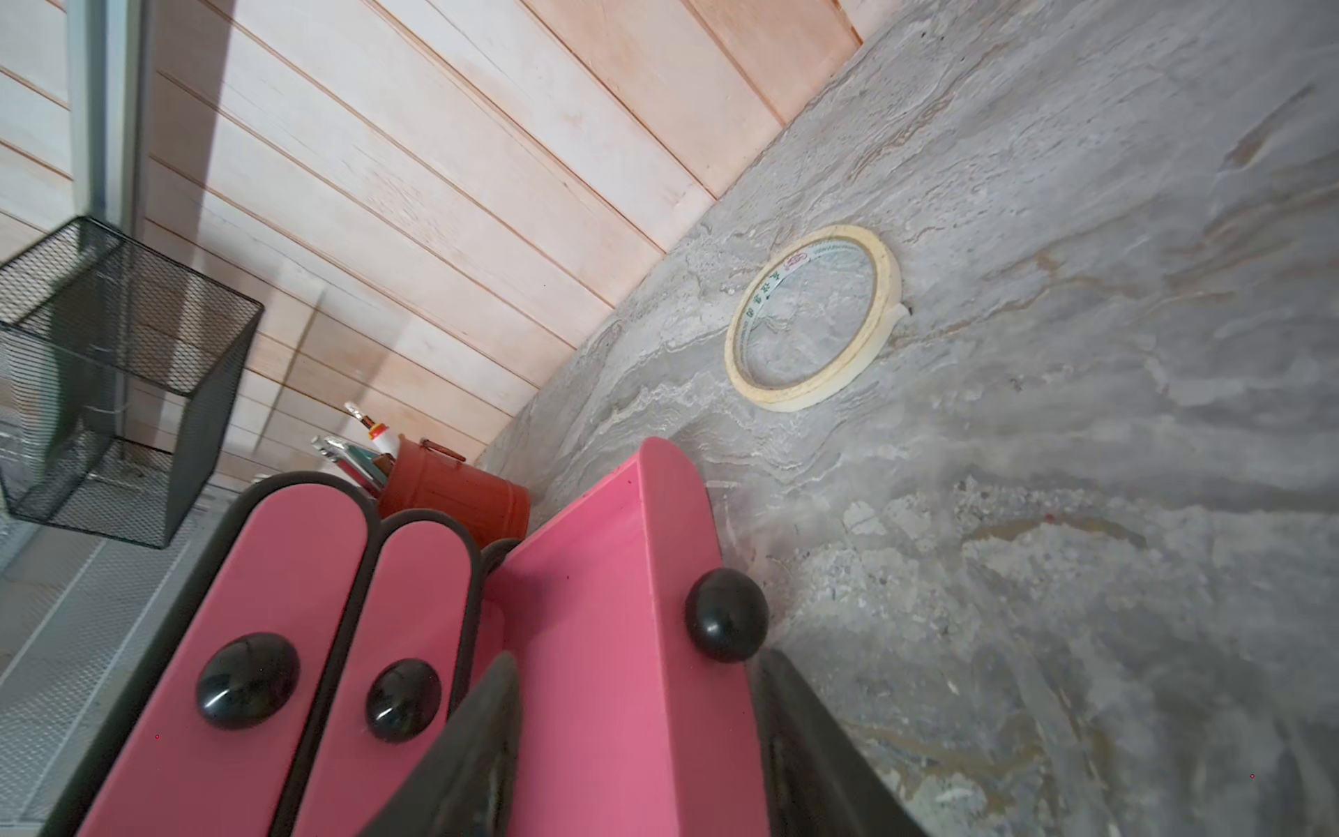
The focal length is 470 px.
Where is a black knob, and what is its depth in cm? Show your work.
Pixel: (248, 678)
Edges: (224, 646), (271, 716)
Span in the image = √((271 − 224)² + (716 − 646)²) = 84 px
Real span ≈ 3.0 cm
Depth = focal length × real span ÷ span in the image = 470 × 3.0 ÷ 84 = 16.8 cm
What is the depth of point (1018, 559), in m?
0.134
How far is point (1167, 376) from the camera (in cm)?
12.5
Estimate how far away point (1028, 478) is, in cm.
14.0
